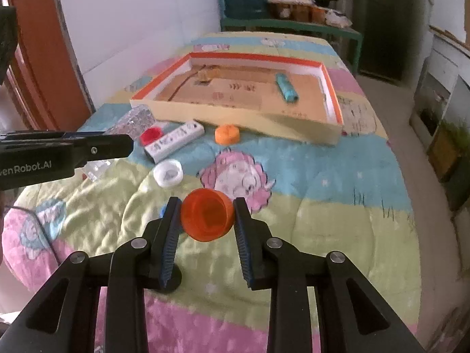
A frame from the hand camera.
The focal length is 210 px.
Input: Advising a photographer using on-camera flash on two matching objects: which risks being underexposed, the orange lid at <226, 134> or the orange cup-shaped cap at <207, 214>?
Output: the orange lid
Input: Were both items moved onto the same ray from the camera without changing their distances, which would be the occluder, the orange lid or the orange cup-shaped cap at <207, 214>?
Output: the orange cup-shaped cap
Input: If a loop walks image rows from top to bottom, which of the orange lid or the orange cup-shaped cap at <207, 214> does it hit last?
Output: the orange cup-shaped cap
